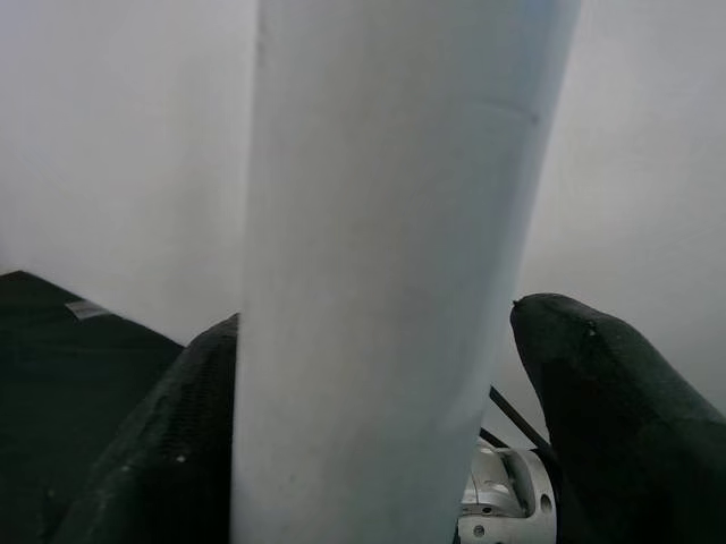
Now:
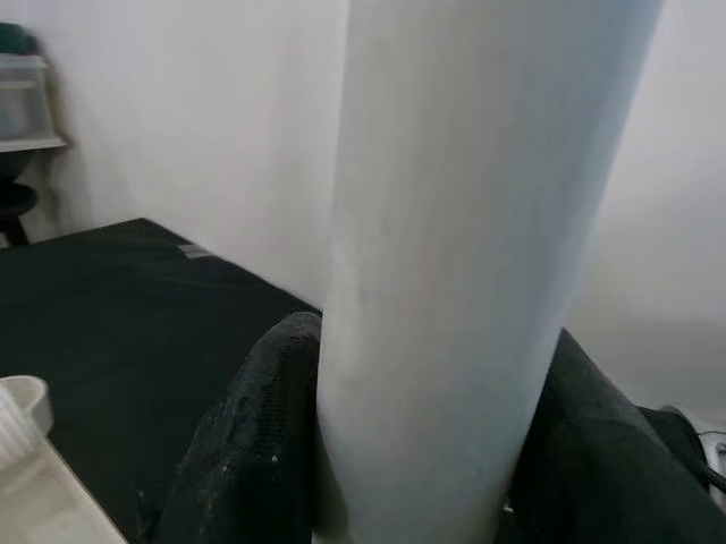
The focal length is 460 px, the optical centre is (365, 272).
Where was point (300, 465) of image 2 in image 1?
on the gripper
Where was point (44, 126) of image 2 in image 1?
out of view
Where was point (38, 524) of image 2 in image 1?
out of view
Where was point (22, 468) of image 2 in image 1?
out of view
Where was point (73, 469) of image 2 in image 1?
out of view
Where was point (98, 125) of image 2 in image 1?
out of view
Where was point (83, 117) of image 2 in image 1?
out of view
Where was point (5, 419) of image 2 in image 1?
out of view
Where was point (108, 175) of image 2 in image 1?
out of view
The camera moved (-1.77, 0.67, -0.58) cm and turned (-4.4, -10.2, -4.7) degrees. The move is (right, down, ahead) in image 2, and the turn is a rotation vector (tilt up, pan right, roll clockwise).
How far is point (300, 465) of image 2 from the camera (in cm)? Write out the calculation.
Same point in image 1: it moves with the camera, so can't triangulate
Estimated depth ~ 6.1 cm
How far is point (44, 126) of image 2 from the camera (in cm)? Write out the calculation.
Same point in image 1: out of view, so can't triangulate
Estimated depth ~ 83.4 cm
